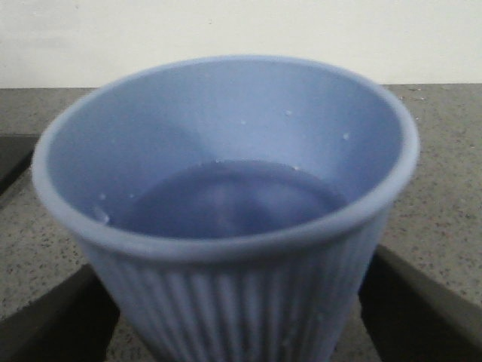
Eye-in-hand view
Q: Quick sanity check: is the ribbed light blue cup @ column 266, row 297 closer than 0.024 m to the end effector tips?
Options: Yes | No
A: No
